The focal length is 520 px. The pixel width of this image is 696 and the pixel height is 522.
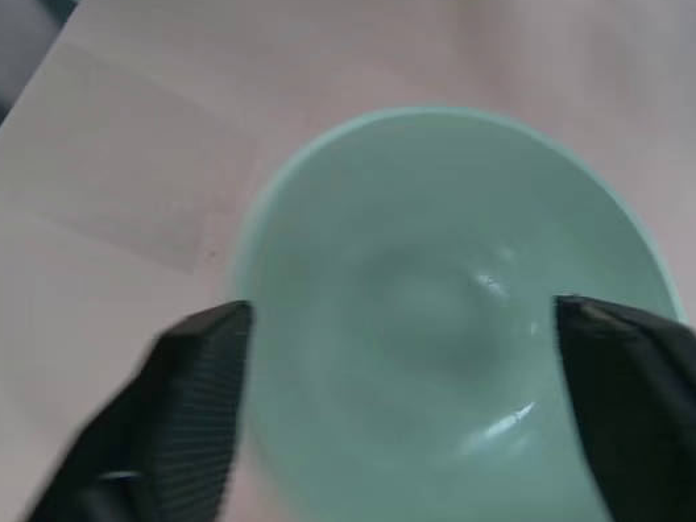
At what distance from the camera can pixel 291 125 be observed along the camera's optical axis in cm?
19.1

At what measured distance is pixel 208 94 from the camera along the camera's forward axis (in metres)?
0.183

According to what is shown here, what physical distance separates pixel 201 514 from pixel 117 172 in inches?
5.13

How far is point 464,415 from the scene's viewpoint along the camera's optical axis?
0.521 feet

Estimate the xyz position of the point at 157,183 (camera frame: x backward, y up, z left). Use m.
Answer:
(-0.174, 0.026, 0.065)

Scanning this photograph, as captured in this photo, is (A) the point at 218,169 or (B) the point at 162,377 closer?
(B) the point at 162,377

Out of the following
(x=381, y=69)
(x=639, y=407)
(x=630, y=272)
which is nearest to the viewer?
(x=639, y=407)

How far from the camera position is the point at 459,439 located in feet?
0.510

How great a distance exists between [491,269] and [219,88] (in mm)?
114

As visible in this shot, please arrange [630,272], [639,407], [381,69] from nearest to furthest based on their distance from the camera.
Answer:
[639,407] → [630,272] → [381,69]

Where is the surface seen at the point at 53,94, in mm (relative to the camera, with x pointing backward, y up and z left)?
(-164, 54, 95)

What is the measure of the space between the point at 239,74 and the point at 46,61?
2.44 inches

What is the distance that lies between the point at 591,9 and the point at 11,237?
28.4 cm

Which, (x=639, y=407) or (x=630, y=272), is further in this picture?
(x=630, y=272)

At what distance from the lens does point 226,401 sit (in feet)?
0.273

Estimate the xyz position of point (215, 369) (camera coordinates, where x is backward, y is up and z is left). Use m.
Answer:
(-0.079, -0.017, 0.020)

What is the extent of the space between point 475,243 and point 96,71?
0.137 m

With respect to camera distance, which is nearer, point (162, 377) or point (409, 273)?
point (162, 377)

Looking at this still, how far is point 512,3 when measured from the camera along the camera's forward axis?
243 mm

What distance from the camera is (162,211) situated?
173mm

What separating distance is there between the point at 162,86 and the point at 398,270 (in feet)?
0.341

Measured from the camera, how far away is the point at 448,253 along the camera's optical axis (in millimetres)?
162

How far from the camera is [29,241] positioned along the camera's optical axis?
0.156 metres
